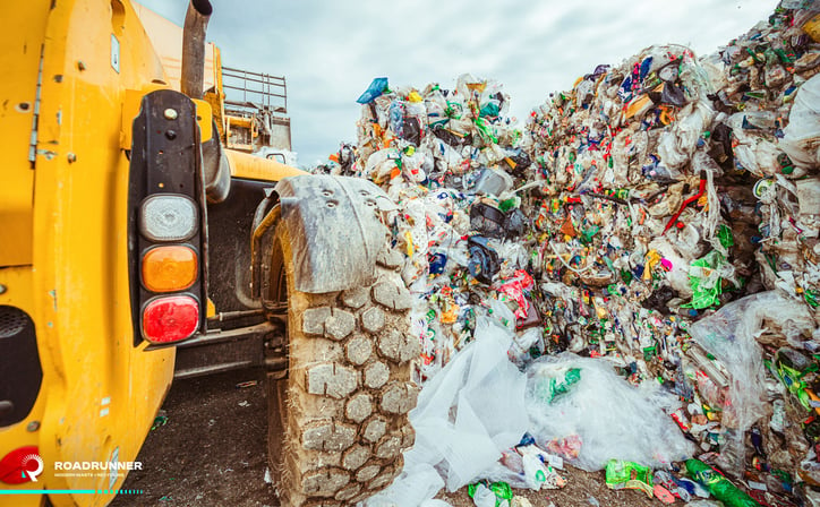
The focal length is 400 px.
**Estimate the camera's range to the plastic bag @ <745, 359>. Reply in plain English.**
The depth of the plastic bag @ <745, 359> is 1.66 m.

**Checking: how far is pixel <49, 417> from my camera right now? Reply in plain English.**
The depth of pixel <49, 417> is 0.76 m.

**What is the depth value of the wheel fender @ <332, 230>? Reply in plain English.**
The picture puts the wheel fender @ <332, 230> at a depth of 1.10 m.

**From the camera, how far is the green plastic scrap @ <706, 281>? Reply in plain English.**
Along the camera's viewing axis, the green plastic scrap @ <706, 281> is 1.86 m out.

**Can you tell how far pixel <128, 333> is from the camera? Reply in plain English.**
Relative to the camera, pixel <128, 333> sits at a depth of 0.90 m.

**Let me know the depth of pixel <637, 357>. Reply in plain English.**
Pixel <637, 357> appears at a camera distance of 2.17 m.

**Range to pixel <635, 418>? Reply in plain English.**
The picture puts pixel <635, 418> at a depth of 1.89 m.

